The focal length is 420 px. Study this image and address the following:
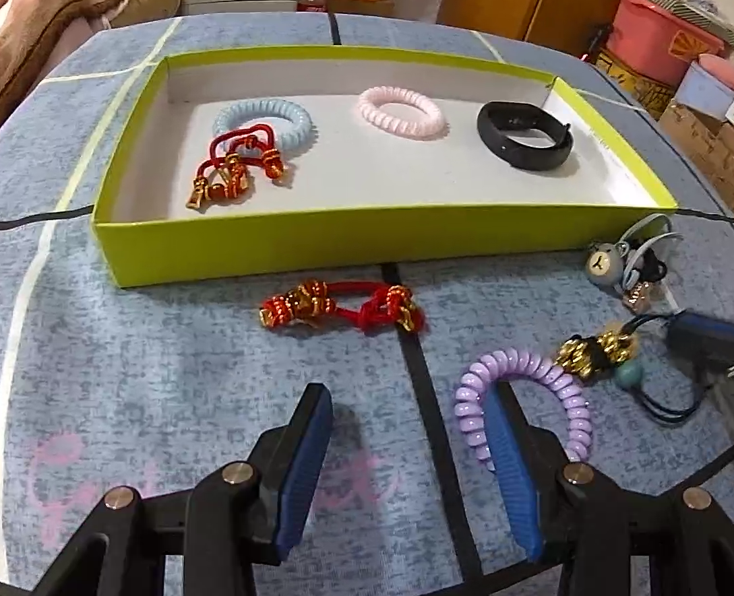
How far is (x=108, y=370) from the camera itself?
4.86 inches

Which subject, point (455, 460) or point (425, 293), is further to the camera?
point (425, 293)

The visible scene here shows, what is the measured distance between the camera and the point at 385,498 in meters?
0.113

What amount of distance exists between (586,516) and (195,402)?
114 millimetres

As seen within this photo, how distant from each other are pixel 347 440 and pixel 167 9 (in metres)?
1.319

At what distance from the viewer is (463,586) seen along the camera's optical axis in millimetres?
97

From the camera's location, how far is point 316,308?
14.1cm

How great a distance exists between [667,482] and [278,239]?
17.7cm

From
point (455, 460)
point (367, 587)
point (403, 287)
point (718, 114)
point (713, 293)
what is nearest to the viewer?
point (367, 587)

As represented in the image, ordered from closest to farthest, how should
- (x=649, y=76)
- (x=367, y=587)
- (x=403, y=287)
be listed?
(x=367, y=587)
(x=403, y=287)
(x=649, y=76)

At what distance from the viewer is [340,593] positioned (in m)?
0.094

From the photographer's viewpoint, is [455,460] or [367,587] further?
[455,460]

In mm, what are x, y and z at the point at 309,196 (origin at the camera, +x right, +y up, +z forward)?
(-26, 45, 181)

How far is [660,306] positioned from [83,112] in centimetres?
36.6

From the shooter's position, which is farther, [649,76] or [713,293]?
[649,76]

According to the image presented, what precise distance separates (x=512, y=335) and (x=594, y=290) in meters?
0.058

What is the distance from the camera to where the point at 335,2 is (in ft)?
4.097

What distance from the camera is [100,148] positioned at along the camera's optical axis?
0.612ft

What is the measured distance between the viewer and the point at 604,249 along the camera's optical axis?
17.1cm

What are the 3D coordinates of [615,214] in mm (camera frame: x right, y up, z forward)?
(117, 39, 168)

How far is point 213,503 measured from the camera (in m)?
0.069

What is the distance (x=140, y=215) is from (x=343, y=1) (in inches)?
59.86

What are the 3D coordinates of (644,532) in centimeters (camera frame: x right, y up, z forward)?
(5.3, -4.7, 5.8)
